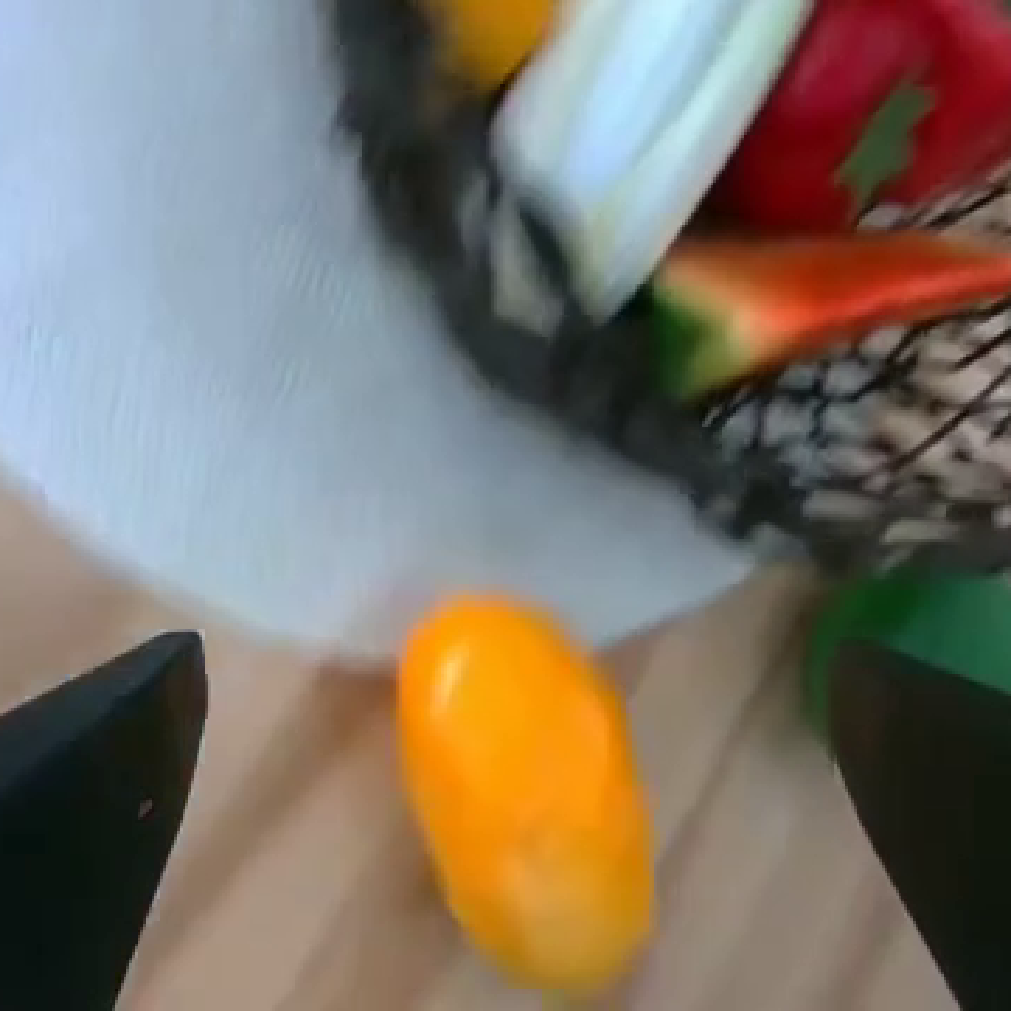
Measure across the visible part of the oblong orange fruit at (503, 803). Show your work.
Actual size: about 5.4 cm
Opposite edges: (417, 822), (639, 774)
Size in pixels = sqrt((639 - 417)^2 + (822 - 774)^2) = 227 px
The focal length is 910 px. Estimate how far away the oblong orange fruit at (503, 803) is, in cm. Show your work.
Depth = focal length * actual size / size in pixels = 910 * 5.4 / 227 = 21.6 cm
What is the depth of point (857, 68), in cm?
22.6
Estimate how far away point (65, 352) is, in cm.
20.2
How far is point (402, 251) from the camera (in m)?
0.243
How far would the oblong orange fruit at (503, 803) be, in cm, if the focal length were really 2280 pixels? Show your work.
Depth = focal length * actual size / size in pixels = 2280 * 5.4 / 227 = 54.2 cm
